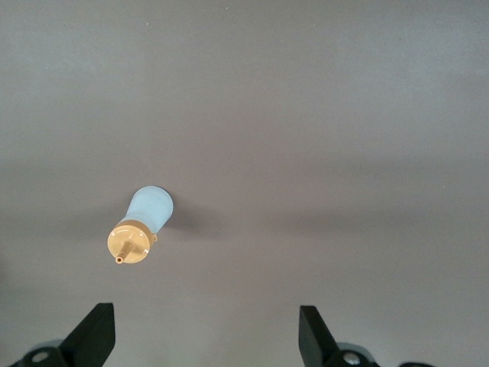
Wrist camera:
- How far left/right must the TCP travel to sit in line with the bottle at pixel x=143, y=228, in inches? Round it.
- The left-right offset of the bottle at pixel x=143, y=228 with respect to the end effector is 4 inches to the left.
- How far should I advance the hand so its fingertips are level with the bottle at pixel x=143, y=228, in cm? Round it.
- Projected onto the approach axis, the distance from the fingertips to the bottle at pixel x=143, y=228 comes to 23 centimetres.
